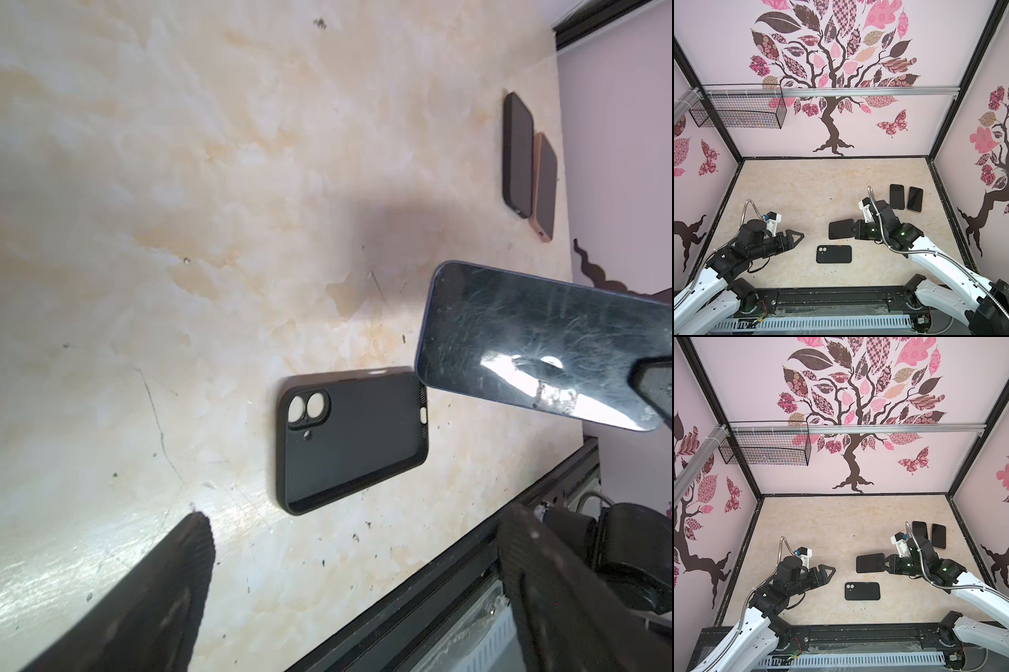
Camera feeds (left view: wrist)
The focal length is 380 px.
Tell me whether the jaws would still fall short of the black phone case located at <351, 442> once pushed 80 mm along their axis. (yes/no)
yes
